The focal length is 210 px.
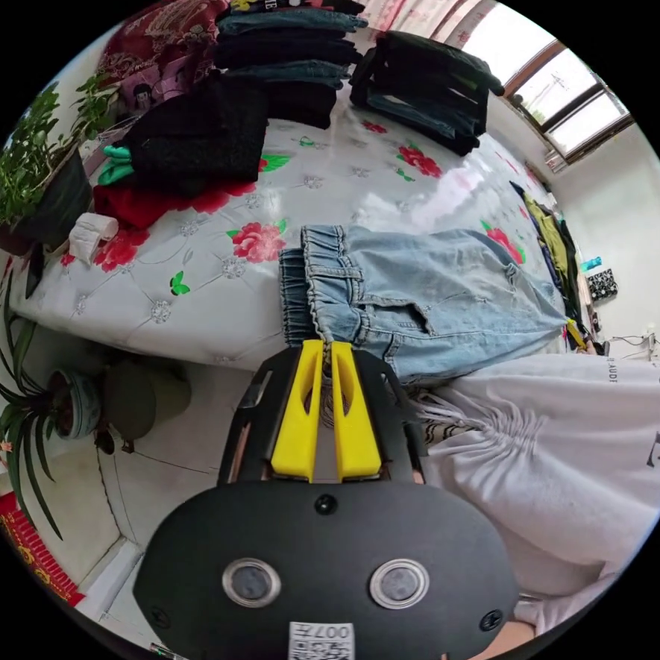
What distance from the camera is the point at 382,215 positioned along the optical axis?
1.190 feet

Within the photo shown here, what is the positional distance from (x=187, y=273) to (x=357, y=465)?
1.036 ft

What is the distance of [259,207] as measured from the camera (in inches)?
12.03

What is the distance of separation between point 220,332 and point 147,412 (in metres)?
0.610

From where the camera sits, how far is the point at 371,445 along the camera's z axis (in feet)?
0.213

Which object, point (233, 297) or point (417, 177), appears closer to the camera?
point (233, 297)

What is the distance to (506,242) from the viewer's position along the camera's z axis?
1.574 ft

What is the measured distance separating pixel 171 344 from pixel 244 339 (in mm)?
113

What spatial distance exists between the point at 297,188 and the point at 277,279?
19.3cm

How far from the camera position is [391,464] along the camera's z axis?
0.058 meters

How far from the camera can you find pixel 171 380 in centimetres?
76.1

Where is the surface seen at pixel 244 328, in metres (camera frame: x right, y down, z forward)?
(-0.111, -0.003, 0.262)

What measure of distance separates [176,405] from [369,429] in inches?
40.50

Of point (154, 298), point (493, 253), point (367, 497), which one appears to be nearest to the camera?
point (367, 497)

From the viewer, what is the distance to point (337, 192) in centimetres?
35.0

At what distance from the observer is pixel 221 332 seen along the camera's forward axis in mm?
255

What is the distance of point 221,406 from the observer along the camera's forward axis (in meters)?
0.946

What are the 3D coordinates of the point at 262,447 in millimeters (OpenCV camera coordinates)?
(-23, 40, 62)

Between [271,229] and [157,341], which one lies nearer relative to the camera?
[157,341]

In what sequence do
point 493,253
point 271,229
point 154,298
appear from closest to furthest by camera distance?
point 154,298 < point 271,229 < point 493,253

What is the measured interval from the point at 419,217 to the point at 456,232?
0.279ft

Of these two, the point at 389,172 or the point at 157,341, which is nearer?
the point at 157,341

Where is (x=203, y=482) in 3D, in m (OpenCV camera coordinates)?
(-0.690, 0.817, 0.821)
